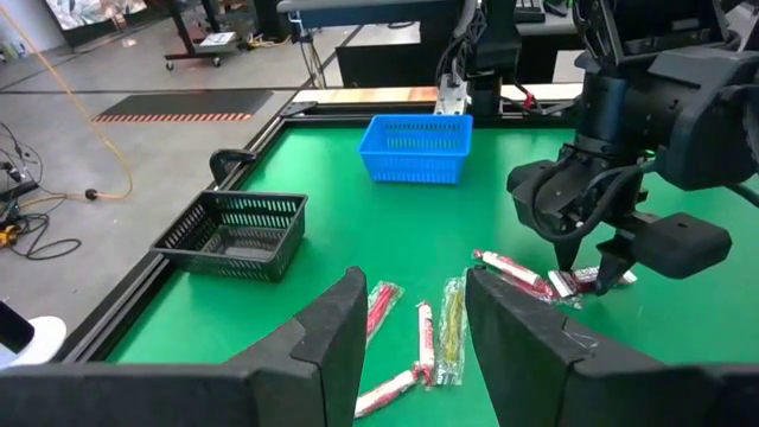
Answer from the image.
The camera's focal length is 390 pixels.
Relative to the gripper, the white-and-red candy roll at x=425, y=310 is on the right.
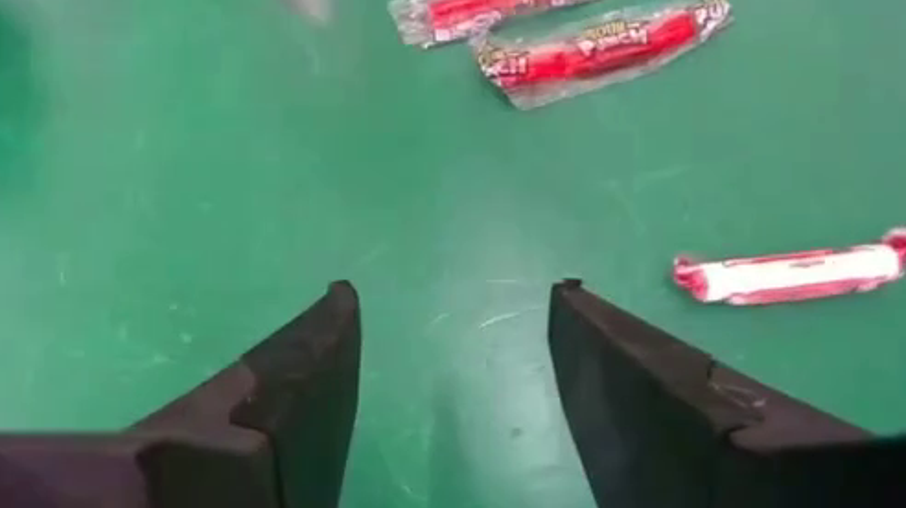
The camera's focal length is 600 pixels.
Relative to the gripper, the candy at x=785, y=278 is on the right.
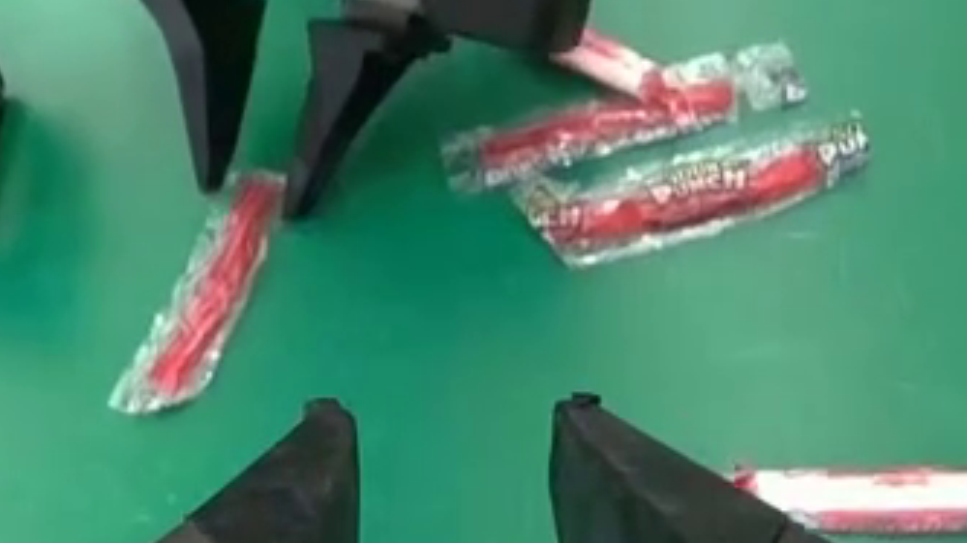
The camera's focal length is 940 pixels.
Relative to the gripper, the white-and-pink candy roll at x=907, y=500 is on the right.
